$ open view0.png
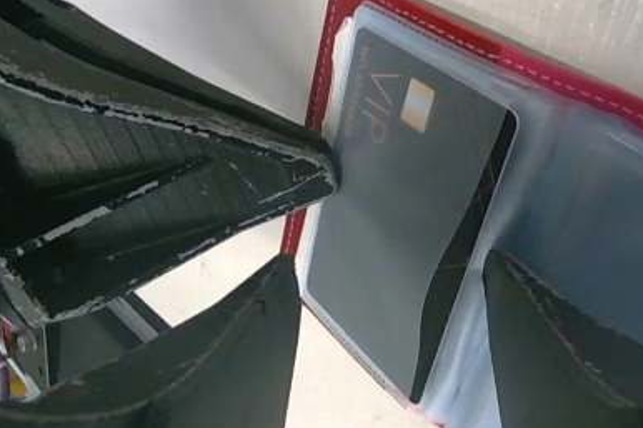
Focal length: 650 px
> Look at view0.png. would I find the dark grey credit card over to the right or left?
right
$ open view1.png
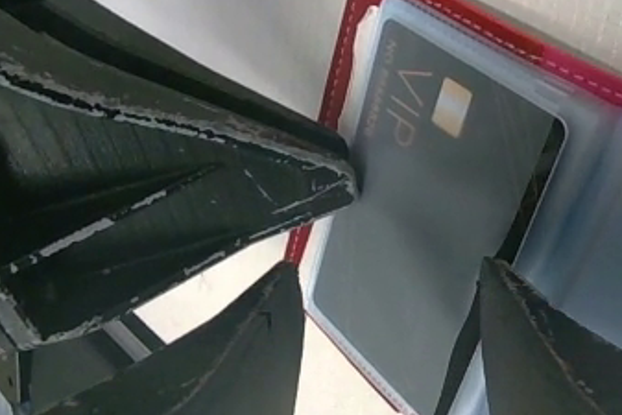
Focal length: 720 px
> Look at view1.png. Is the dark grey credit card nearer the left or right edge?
right
